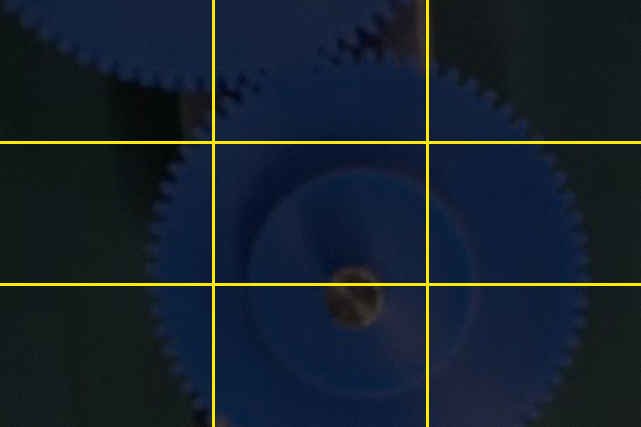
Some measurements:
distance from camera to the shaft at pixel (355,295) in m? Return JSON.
{"estimate_m": 0.253}

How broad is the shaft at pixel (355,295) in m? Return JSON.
{"estimate_m": 0.012}

